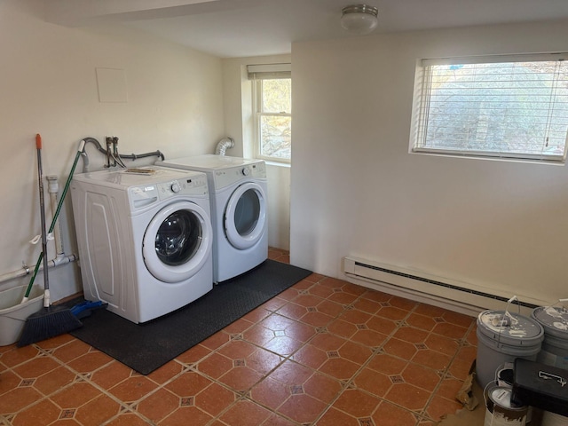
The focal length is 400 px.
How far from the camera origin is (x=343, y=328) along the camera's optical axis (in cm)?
270

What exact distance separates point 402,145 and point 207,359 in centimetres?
197

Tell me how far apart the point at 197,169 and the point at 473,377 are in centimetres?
231

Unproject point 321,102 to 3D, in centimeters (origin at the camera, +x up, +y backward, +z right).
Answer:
(88, -320, 30)

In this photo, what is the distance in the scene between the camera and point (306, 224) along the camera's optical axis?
3.54 m

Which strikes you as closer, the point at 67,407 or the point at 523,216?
the point at 67,407

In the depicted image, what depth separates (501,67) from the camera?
2.54 m

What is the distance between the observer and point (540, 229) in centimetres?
253

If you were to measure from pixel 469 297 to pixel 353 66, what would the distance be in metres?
1.86

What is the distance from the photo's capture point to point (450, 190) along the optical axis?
2793 mm

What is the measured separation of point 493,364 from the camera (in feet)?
6.69

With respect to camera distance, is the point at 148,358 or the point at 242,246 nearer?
the point at 148,358

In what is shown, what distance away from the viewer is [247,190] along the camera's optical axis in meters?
3.35

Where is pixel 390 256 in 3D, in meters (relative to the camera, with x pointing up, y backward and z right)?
(-0.35, -3.16, 0.84)

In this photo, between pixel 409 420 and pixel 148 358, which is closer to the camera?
pixel 409 420

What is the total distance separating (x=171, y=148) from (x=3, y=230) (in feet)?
4.90

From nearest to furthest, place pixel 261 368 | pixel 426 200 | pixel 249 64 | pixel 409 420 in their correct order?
pixel 409 420, pixel 261 368, pixel 426 200, pixel 249 64

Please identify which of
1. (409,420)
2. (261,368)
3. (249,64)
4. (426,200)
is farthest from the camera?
(249,64)

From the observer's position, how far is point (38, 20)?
8.55 ft

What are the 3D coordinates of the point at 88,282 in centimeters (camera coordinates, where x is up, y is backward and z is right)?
(-51, -291, -142)

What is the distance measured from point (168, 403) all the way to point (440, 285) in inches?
77.7

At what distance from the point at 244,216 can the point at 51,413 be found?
200 centimetres

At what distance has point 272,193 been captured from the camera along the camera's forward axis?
4121 mm
